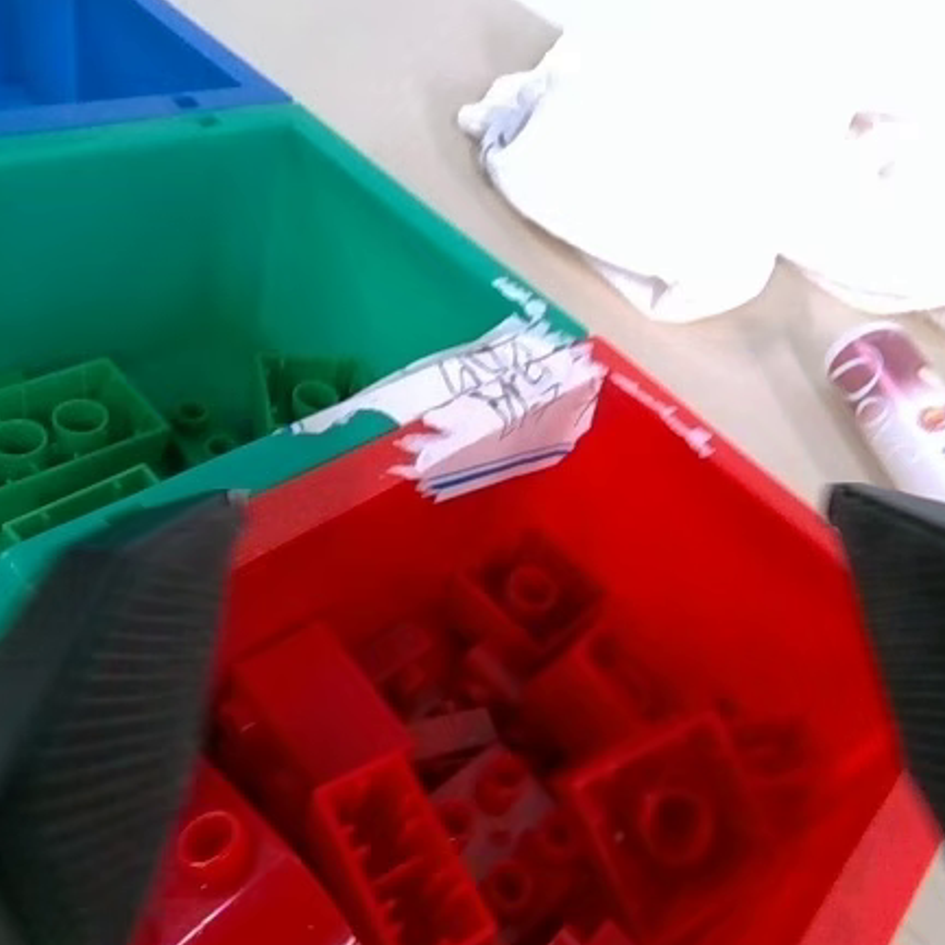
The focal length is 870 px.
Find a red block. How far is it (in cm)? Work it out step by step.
Location: (391, 867)
Opposite edges: (348, 913), (456, 856)
Size in the image = √((456 - 348)² + (913 - 856)²) = 122 px
True size ≈ 1.9 cm
Distance = focal length × true size / size in the image = 870 × 1.9 / 122 = 13.5 cm
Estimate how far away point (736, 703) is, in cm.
19.2
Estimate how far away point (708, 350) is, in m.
0.358
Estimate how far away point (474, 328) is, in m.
0.220
